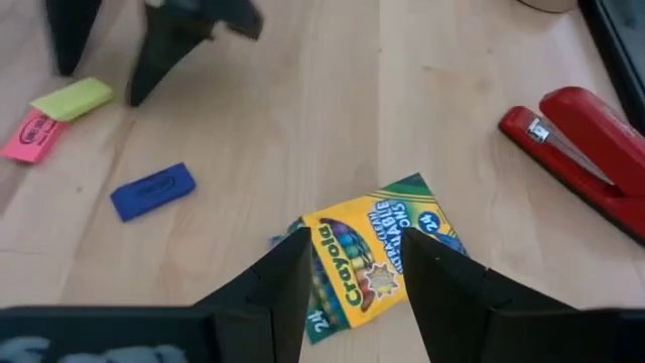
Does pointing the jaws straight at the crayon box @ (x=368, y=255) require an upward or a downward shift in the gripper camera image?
down
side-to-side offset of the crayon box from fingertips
right 16 millimetres
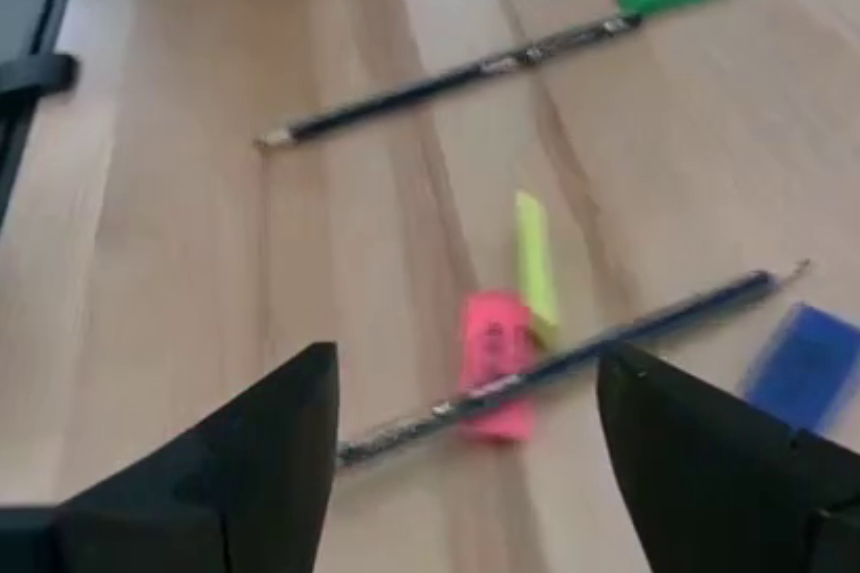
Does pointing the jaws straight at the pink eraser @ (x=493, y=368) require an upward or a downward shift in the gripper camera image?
down
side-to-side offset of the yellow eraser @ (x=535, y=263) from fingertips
right 30 millimetres
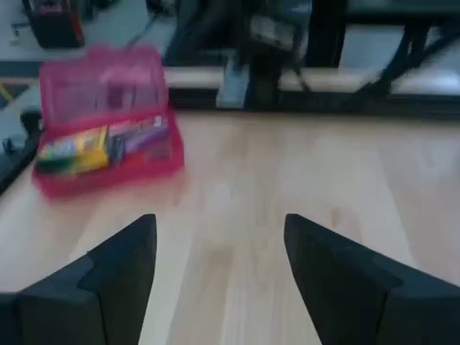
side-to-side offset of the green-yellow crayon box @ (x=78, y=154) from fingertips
left 176 millimetres
